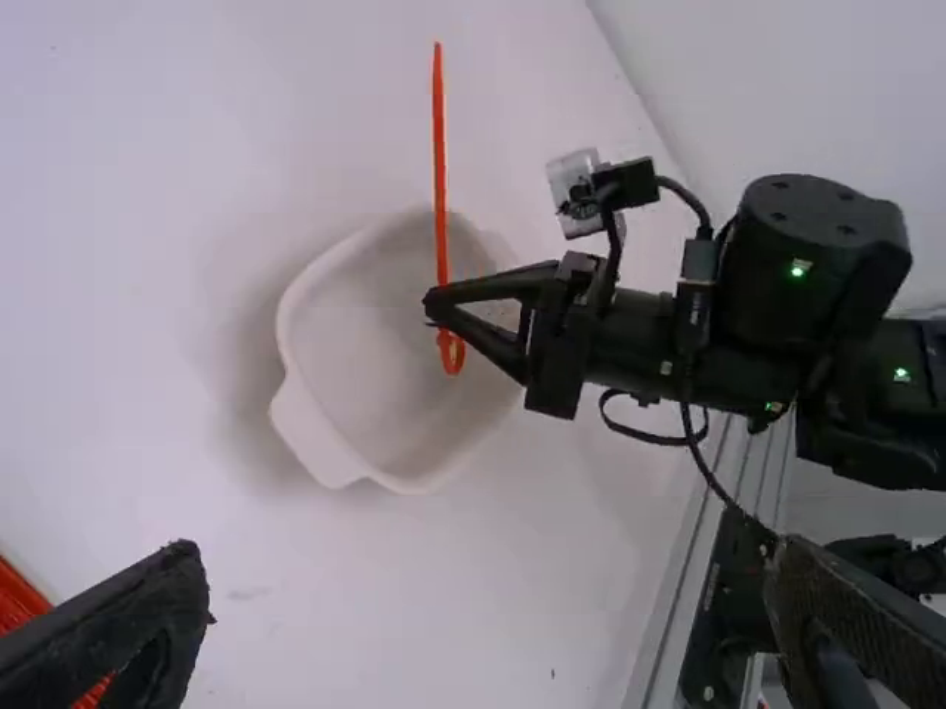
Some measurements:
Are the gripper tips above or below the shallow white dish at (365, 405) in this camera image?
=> In the camera image, the gripper tips are below the shallow white dish at (365, 405).
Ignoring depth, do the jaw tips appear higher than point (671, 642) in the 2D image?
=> Yes.
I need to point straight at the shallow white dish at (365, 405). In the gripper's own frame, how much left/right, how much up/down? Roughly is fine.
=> Move 7 cm left and 11 cm down.
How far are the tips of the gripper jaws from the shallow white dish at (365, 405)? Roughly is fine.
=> 27 cm away.
